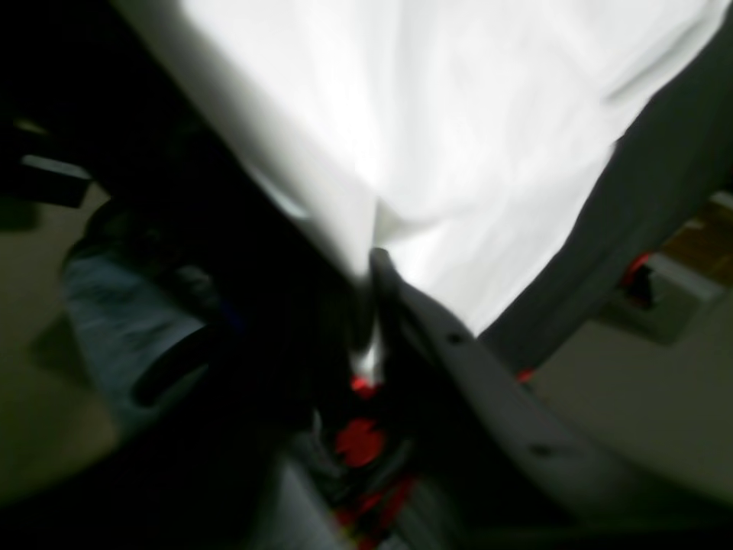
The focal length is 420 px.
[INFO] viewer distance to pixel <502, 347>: 14.4 inches
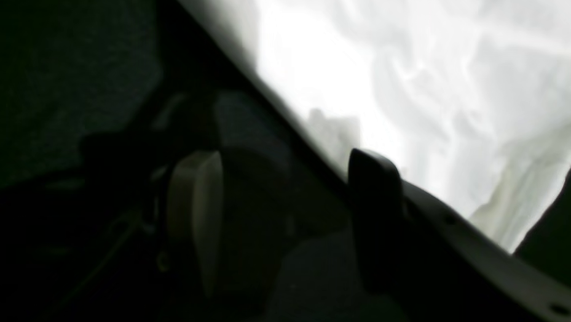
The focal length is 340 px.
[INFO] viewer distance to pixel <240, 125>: 6.1 inches
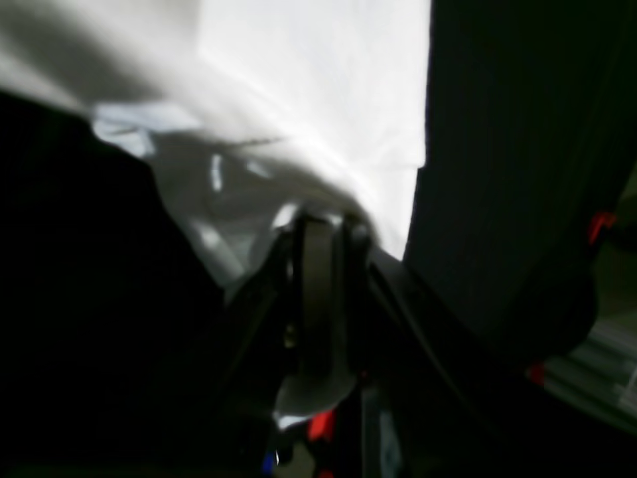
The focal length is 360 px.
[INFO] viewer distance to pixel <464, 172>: 8.3 inches
